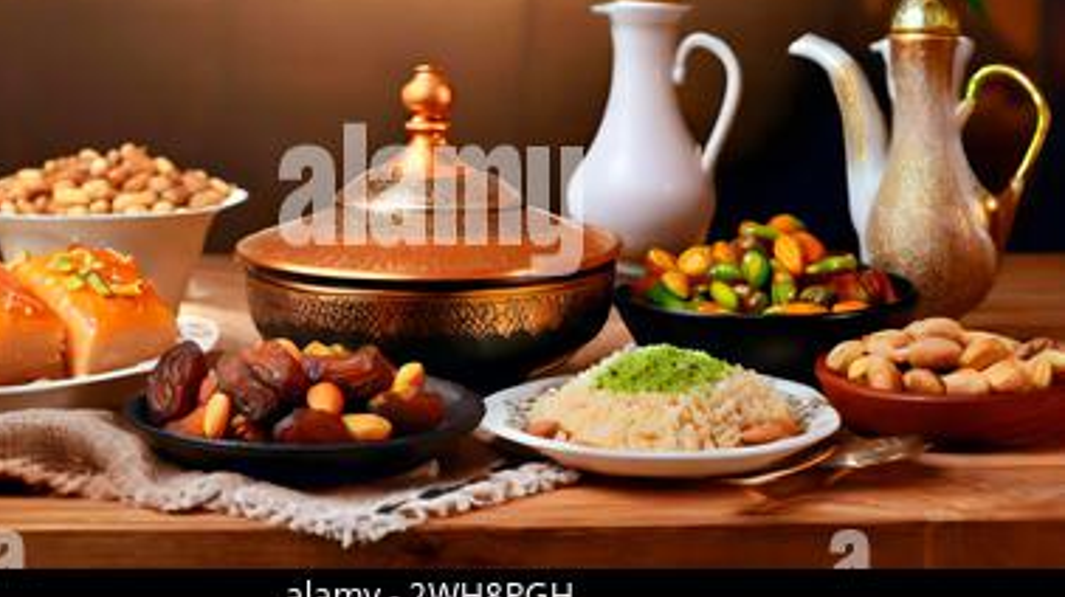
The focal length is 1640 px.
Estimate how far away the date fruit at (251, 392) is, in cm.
100.5
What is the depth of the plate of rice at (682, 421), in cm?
105.5
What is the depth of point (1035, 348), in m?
1.15
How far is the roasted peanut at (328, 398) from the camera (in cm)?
101.3
